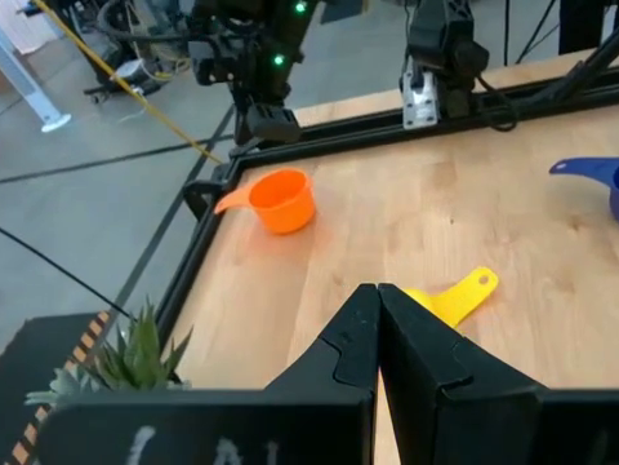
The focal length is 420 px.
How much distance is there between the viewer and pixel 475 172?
0.532 m

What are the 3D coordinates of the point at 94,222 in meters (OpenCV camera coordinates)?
(-1.259, -0.056, 2.544)

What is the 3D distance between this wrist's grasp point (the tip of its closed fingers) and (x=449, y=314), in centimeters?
31.5

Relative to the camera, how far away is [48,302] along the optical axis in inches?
84.59

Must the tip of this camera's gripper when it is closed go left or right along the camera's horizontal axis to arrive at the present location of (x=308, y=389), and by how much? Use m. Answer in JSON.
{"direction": "left", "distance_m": 0.018}

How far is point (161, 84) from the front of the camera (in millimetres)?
4058

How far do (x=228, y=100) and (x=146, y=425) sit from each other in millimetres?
3461

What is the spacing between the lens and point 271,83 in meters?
0.463

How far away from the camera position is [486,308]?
389 mm

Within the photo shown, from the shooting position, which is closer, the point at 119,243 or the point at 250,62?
the point at 250,62

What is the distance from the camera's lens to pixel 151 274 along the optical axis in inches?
79.29

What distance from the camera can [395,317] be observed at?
85 mm

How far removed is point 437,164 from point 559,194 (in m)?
0.163

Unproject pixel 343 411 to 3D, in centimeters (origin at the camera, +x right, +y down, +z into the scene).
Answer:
(0.3, 1.5, 3.5)

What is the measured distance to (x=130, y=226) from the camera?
2.384 m

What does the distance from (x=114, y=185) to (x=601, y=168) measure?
2890 mm

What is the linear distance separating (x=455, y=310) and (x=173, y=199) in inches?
89.08

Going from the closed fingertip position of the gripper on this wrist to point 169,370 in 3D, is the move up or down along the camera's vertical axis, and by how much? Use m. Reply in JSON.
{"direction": "down", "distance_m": 0.099}

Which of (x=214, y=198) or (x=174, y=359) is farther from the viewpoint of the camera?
(x=214, y=198)

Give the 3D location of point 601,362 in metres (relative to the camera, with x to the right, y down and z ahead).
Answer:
(0.238, 0.106, 0.319)

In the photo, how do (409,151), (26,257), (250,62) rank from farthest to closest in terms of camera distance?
(26,257) → (409,151) → (250,62)

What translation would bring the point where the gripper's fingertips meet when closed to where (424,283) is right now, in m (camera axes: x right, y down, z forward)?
(0.104, 0.034, 0.325)

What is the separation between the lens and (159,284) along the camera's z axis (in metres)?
1.936

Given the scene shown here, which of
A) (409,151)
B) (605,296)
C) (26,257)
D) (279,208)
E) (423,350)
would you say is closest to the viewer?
(423,350)

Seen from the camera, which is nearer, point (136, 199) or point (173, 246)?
point (173, 246)

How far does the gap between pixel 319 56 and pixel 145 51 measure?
192.4 centimetres

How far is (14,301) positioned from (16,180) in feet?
5.268
